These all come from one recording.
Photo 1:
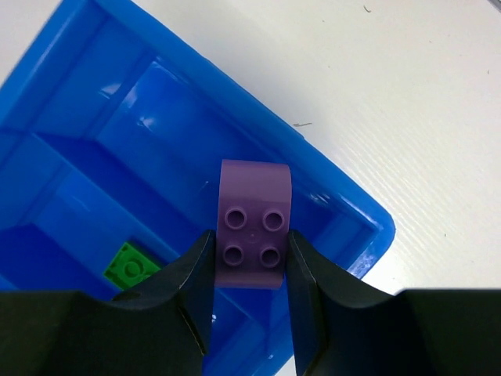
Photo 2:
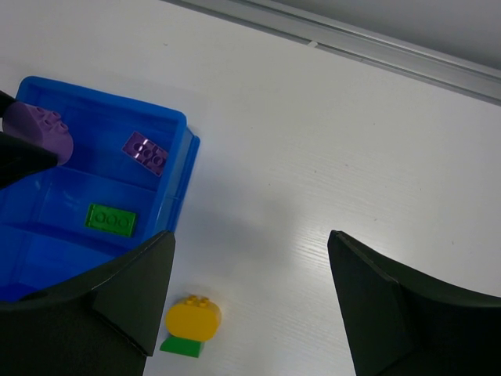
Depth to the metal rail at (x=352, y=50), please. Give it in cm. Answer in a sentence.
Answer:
The depth is 42.5 cm.
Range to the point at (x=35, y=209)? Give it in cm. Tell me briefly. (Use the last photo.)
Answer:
About 40.0 cm.
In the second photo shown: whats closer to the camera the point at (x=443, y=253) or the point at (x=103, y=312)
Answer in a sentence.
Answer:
That would be the point at (x=103, y=312).
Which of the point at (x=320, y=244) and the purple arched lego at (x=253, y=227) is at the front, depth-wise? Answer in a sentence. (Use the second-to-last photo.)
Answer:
The purple arched lego at (x=253, y=227) is nearer the lens.
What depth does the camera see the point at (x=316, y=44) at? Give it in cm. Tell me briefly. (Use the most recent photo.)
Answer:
42.7 cm, roughly.
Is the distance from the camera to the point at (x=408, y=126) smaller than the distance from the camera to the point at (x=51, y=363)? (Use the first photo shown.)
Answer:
No.
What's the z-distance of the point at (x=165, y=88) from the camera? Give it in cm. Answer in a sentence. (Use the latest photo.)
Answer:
That's 42.3 cm.
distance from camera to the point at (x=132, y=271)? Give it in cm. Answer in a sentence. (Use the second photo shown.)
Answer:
The depth is 9.7 cm.
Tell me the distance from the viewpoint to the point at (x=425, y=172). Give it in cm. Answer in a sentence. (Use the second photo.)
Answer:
The camera is 39.6 cm from the point at (x=425, y=172).
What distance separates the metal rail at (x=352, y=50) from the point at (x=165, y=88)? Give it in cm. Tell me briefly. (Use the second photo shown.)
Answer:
26.5 cm
